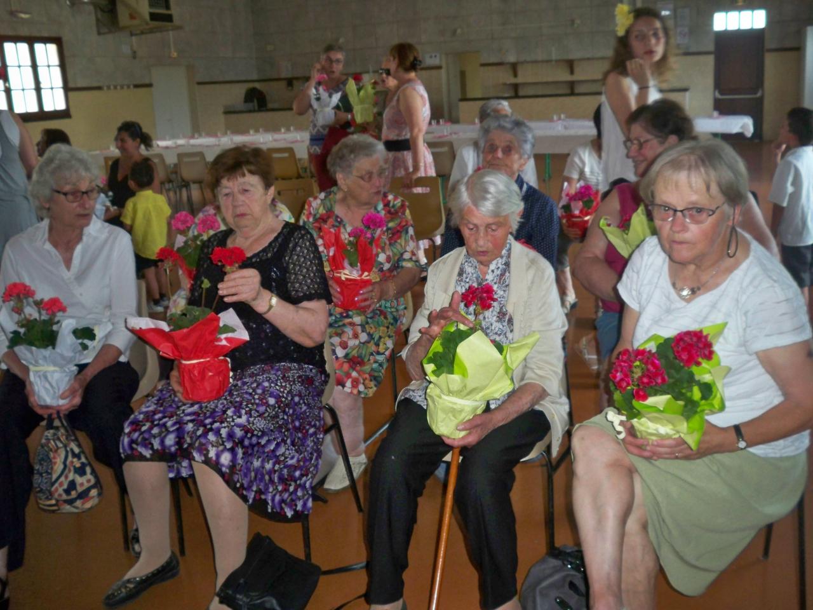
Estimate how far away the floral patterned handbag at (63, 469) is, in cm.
255.9
